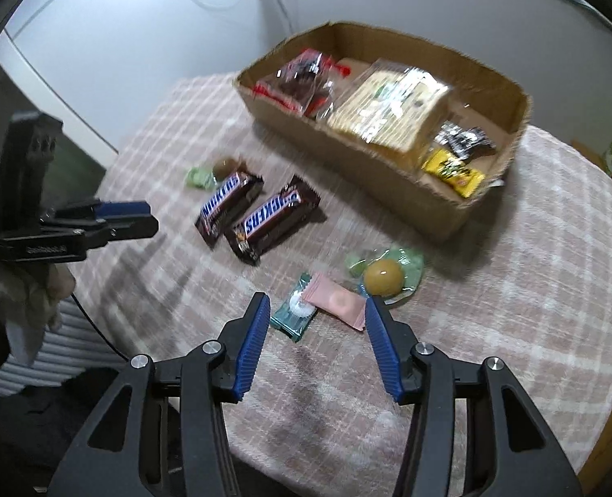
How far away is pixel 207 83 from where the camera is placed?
1.157 feet

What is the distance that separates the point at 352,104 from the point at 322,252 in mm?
130

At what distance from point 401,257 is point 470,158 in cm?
11.0

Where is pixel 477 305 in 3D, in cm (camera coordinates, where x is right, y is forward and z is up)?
(12.2, 14.6, -4.3)

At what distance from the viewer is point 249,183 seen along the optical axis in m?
0.215

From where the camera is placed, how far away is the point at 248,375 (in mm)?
77

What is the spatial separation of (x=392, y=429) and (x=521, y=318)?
0.125 meters

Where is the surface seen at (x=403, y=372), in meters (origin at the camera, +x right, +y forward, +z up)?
(0.032, 0.071, -0.041)

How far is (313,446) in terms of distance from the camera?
14.0 cm

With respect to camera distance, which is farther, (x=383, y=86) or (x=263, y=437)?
(x=383, y=86)

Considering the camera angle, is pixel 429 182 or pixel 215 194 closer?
pixel 429 182

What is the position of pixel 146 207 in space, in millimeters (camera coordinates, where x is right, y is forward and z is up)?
(-158, 209, 38)

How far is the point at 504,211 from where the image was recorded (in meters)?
0.160

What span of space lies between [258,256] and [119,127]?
1.445 feet

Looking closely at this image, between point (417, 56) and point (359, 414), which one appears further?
point (417, 56)

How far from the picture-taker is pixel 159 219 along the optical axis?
0.256m

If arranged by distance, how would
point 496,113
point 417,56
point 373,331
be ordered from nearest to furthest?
point 373,331
point 496,113
point 417,56

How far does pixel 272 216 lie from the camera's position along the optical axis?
0.194 metres

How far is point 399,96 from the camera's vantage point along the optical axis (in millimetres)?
179

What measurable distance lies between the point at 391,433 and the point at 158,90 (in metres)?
0.652

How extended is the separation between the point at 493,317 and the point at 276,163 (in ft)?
0.772

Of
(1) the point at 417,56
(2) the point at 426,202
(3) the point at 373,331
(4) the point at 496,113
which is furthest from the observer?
(1) the point at 417,56

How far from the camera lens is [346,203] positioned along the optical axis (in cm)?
20.2
